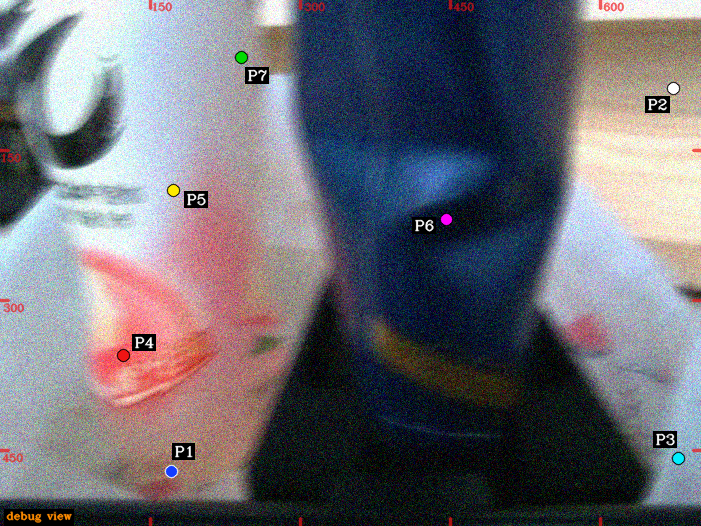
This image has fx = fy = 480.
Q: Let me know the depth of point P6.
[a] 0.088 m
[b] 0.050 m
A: [b]
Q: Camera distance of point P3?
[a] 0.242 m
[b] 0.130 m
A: [b]
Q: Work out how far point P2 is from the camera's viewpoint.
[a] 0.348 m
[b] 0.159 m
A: [a]
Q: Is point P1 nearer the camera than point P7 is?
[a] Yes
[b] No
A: [b]
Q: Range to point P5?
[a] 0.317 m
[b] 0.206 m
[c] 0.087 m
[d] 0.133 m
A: [d]
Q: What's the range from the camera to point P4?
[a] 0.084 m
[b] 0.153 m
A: [b]
